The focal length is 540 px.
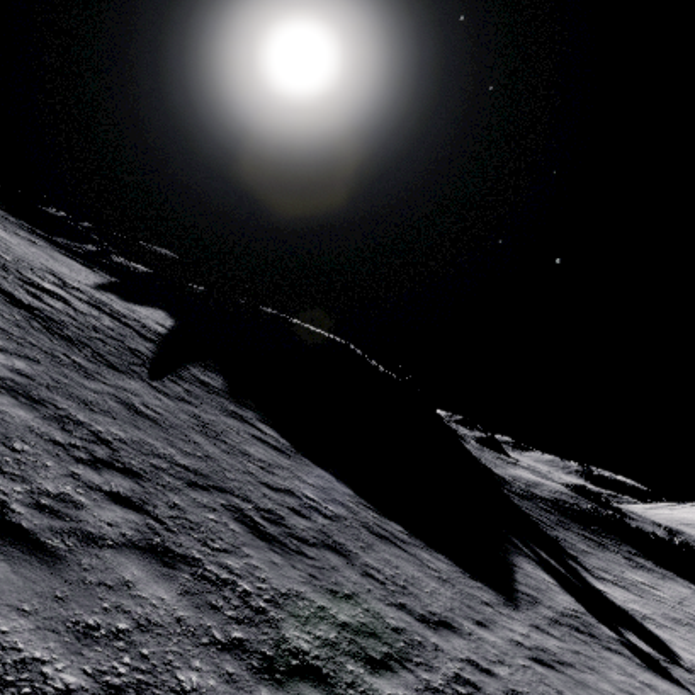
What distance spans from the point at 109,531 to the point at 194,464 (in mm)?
3677

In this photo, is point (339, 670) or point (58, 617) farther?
point (339, 670)

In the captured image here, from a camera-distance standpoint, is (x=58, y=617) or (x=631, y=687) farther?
(x=631, y=687)

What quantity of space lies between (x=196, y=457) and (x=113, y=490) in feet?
10.1

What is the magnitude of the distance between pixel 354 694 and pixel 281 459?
8.11m

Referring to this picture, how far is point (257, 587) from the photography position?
22.2 feet

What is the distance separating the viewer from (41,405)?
864cm

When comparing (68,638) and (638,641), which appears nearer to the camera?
(68,638)

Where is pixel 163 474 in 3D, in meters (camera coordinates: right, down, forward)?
(-3.04, 2.14, 8.64)

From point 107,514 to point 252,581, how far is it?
2.05m

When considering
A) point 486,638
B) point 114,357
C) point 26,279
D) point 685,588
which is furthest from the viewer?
point 685,588

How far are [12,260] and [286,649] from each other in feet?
62.4

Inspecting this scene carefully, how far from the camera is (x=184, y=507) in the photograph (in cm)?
789

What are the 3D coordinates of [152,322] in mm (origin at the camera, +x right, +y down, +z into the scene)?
(-8516, -980, 23323)

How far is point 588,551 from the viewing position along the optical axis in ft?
95.6

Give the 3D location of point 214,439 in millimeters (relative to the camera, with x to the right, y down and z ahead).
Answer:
(-3037, 2145, 12070)

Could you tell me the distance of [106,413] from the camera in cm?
987

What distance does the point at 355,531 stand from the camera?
1127cm

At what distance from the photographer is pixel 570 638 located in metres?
11.8

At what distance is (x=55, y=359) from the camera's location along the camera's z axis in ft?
37.1

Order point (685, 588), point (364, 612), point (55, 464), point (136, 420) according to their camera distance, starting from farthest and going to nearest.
point (685, 588) > point (136, 420) > point (364, 612) > point (55, 464)

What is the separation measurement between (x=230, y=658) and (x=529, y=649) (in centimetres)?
700

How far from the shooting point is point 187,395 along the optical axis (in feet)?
48.0
